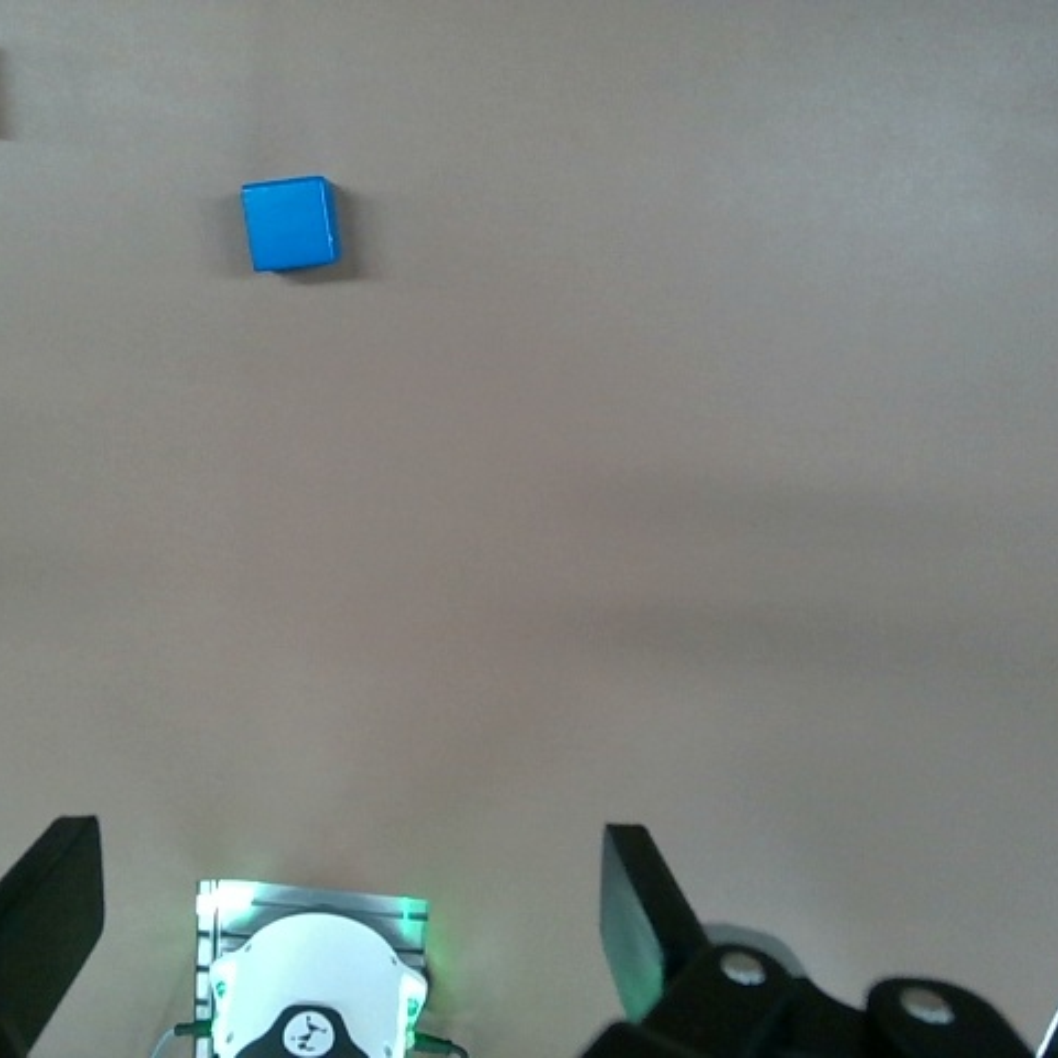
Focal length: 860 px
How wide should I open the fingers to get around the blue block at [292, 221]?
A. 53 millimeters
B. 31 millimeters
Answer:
A
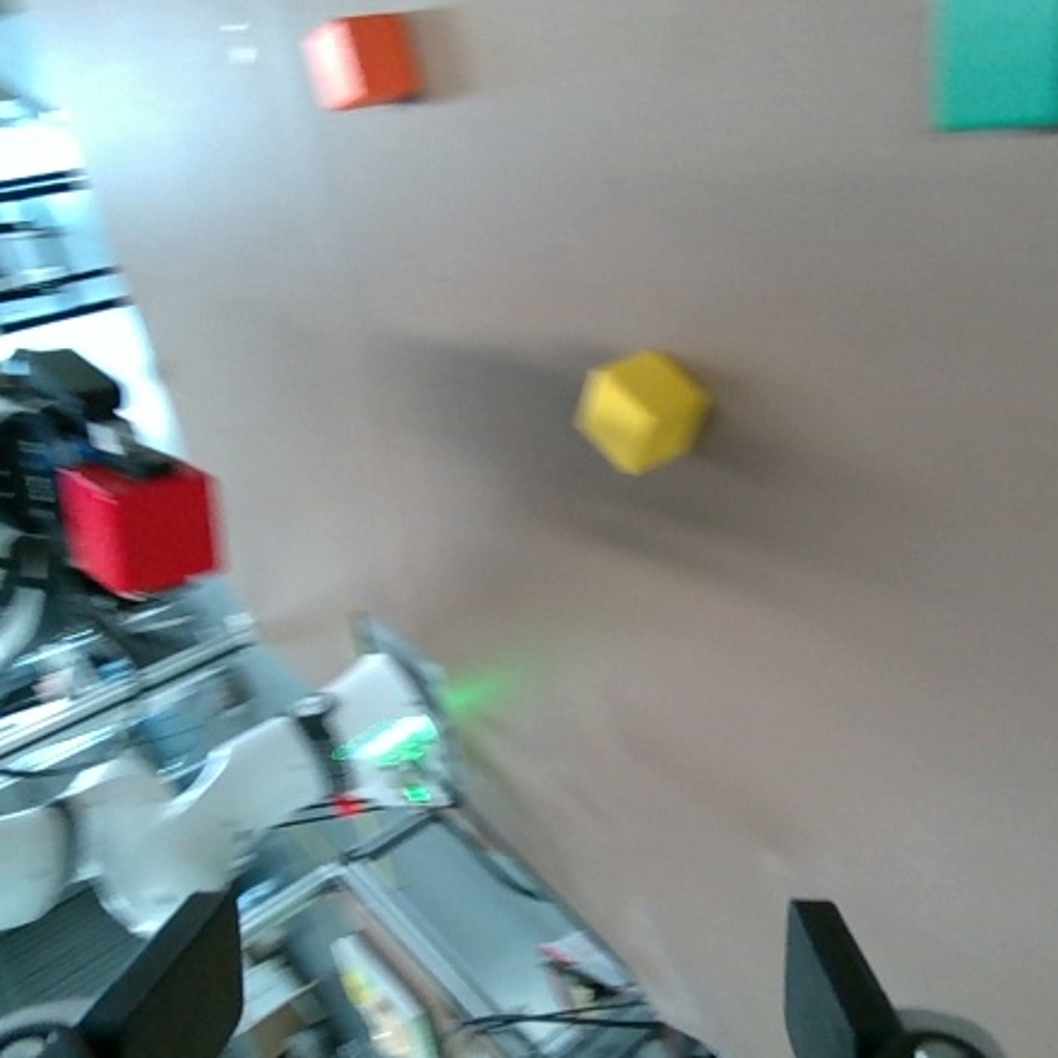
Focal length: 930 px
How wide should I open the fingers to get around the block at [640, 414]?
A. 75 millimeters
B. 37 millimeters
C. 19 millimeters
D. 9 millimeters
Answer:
A
